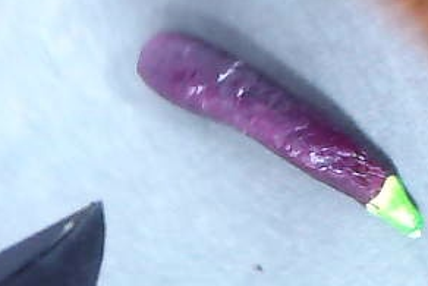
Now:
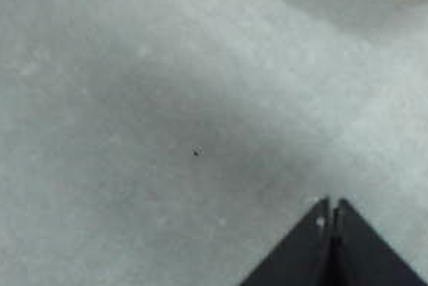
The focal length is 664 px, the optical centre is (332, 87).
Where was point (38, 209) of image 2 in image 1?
hidden
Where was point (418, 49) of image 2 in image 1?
out of view
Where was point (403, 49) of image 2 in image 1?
out of view
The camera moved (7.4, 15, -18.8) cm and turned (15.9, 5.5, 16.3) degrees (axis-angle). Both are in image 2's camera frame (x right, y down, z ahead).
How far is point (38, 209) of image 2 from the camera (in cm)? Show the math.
Match in image 1: hidden, so can't triangulate
Depth ≈ 49.6 cm
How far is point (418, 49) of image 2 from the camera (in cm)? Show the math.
Match in image 1: out of view, so can't triangulate
Depth ≈ 51.2 cm
